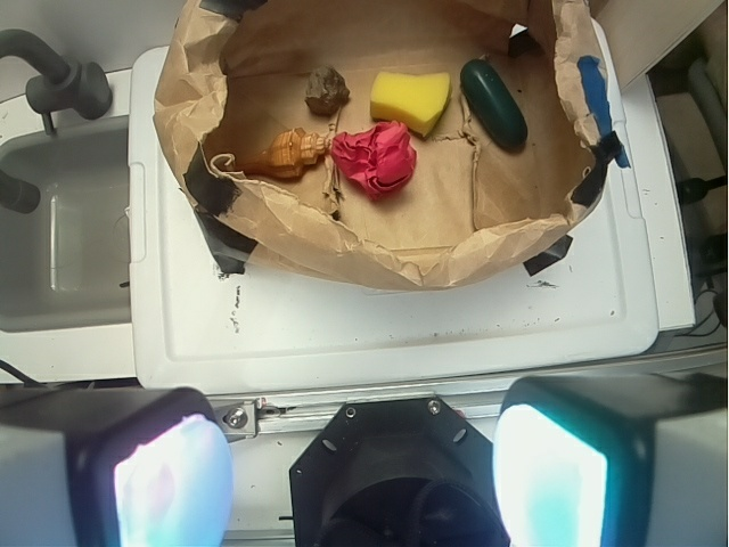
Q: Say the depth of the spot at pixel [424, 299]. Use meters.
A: It's roughly 0.29 m from the lens.
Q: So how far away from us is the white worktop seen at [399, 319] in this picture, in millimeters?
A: 287 mm.
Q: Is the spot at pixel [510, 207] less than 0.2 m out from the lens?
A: no
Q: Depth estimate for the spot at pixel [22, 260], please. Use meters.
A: Roughly 0.37 m from the viewpoint.
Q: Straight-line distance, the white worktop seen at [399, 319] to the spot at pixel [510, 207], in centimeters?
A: roughly 12 cm
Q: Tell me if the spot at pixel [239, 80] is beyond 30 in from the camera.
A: no
